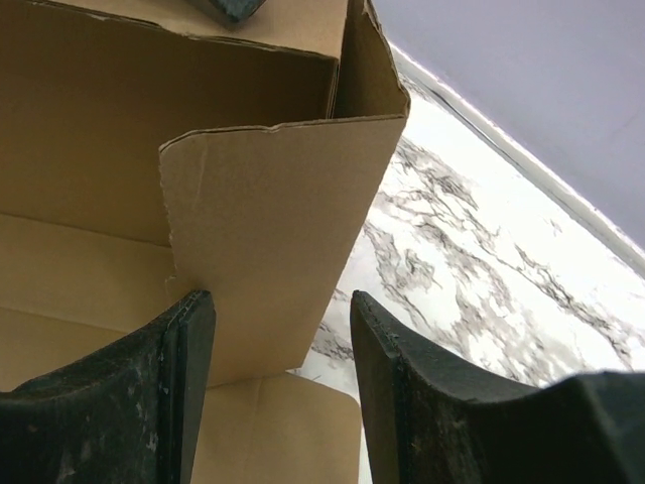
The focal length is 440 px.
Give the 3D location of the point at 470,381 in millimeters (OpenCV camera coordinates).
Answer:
(24, 23, 73)

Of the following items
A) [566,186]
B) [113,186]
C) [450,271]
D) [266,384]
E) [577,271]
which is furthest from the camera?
[566,186]

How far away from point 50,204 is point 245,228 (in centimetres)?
18.0

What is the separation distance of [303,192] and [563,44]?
0.358 metres

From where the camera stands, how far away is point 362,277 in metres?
0.298

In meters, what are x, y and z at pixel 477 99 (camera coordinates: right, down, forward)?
(0.156, -0.144, 0.452)

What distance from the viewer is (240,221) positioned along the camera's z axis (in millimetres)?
121

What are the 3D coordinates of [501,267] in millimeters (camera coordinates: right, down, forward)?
(131, 19, 329)

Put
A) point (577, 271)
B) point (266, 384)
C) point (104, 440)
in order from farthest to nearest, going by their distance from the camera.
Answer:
1. point (577, 271)
2. point (266, 384)
3. point (104, 440)

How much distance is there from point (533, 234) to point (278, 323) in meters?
0.255

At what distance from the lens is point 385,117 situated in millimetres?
105

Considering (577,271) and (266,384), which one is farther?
(577,271)

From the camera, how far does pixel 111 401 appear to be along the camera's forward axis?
66 millimetres

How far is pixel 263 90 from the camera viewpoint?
129mm

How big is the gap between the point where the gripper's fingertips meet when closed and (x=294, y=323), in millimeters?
45

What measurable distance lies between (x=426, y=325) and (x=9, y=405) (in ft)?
0.876

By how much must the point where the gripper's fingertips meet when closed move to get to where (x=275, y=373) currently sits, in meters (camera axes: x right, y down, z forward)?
(-0.012, 0.053, 0.093)

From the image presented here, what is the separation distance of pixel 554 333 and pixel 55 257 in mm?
328

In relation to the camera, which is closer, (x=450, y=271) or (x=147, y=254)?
(x=147, y=254)

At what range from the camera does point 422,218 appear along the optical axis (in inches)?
13.45

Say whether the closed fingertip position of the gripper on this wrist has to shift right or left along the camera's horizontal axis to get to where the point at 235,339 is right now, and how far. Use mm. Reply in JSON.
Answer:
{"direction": "left", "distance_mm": 23}

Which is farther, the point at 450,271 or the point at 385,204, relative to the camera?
the point at 385,204

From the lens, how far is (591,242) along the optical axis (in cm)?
36.4

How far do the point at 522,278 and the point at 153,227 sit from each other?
0.846ft

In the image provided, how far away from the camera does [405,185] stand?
360mm

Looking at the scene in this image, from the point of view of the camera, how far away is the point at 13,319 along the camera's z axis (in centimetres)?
23.5

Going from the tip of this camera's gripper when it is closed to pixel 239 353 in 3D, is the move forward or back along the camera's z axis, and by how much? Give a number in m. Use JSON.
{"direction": "forward", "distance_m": 0.053}
